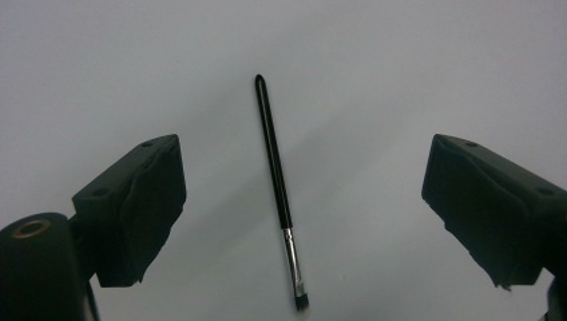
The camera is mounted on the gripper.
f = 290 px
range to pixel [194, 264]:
17.9 centimeters
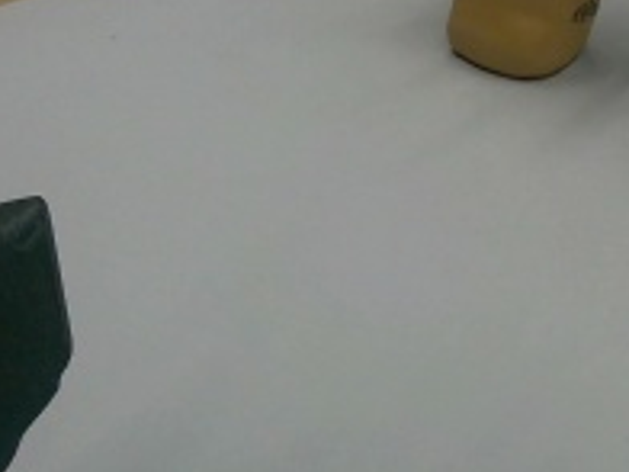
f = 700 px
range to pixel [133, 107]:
33.1 centimeters
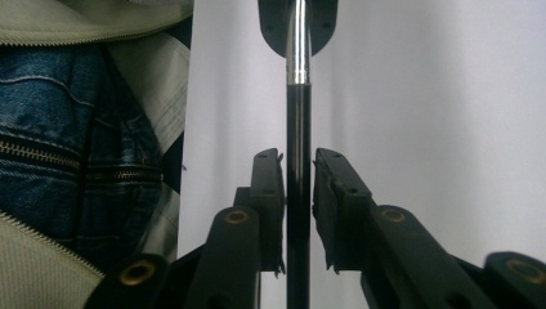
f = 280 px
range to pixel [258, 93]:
17.7 centimeters
